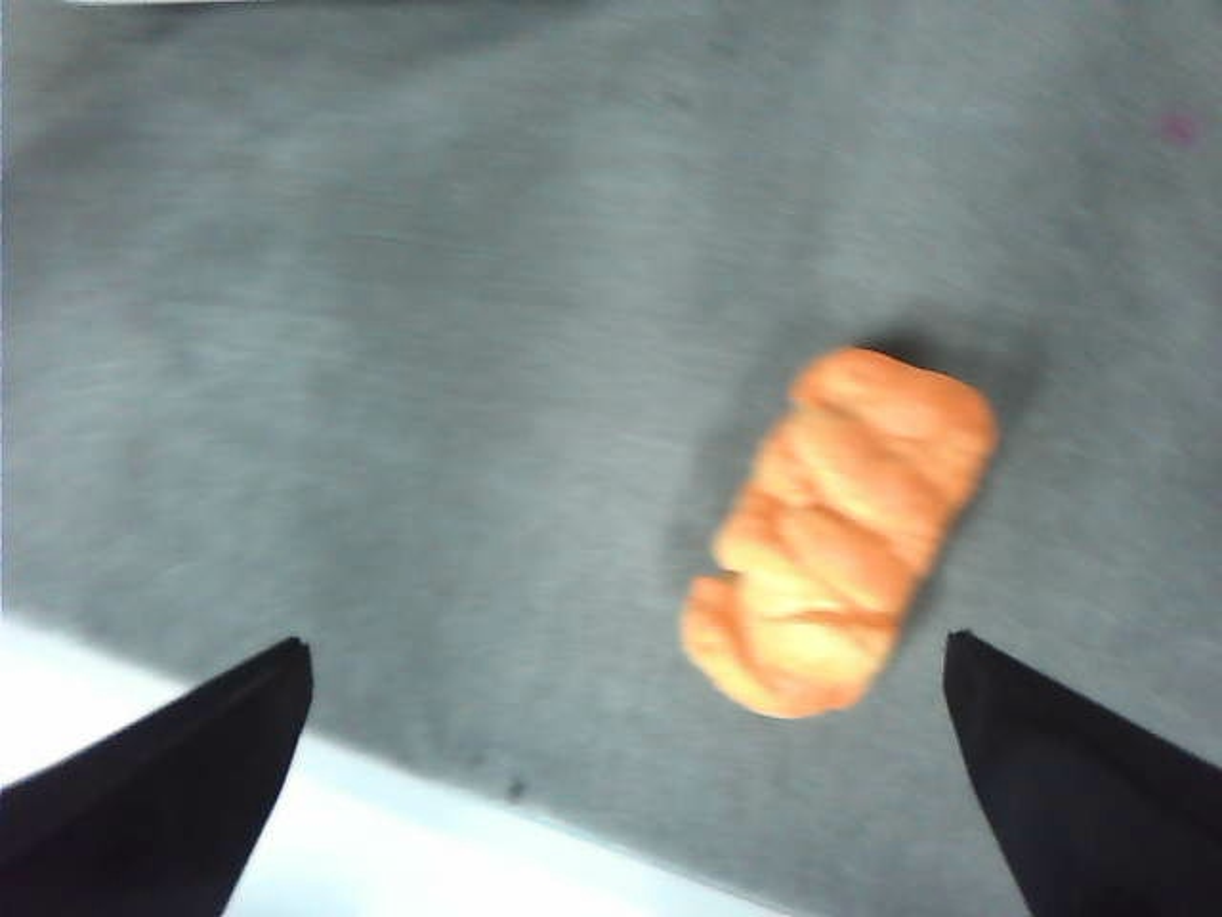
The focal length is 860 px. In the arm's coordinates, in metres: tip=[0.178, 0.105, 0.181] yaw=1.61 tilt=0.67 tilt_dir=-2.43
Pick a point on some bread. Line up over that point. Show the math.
Bread: at (841, 532)
Spot straight below the gripper: (822, 623)
Offset right in the image ≈ 0.006 m
Offset up in the image ≈ 0.025 m
Image right, in the arm's axes = (cos(yaw), sin(yaw)) = (cos(1.61), sin(1.61)) = (-0.039, 0.999)
Image up, in the arm's axes = (-sin(yaw), cos(yaw)) = (-0.999, -0.039)
Move = offset right * image right + offset up * image up = 0.006 * (-0.039, 0.999) + 0.025 * (-0.999, -0.039) = (-0.025, 0.005) m
Target = tip + move = (0.178, 0.105) + (-0.025, 0.005) = (0.153, 0.110) m
Length of the move = sqrt((-0.025)^2 + 0.005^2) = 0.025 m
Lined up to begin with (within 0.02 m)? 0.025 >= 0.02, so no
